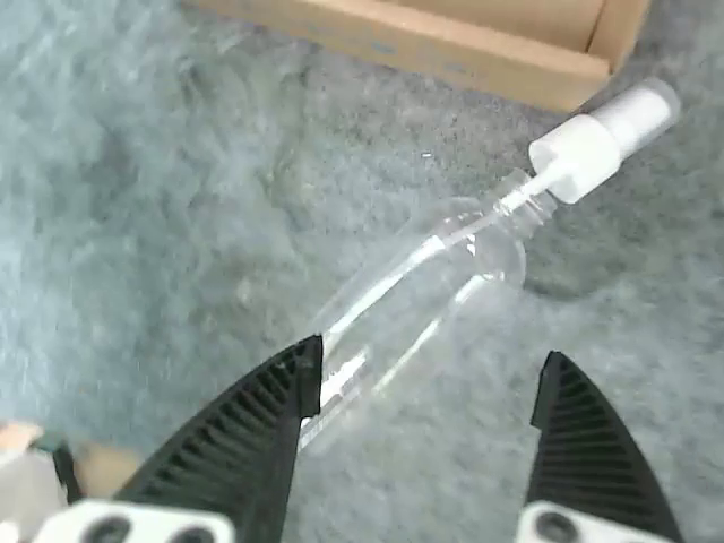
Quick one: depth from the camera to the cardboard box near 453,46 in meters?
0.137 m

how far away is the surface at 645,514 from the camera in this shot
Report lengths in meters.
0.078 m

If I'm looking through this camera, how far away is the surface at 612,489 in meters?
0.083 m

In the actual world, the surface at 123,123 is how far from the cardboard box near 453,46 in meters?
0.140 m

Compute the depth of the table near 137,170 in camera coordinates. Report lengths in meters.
0.208 m

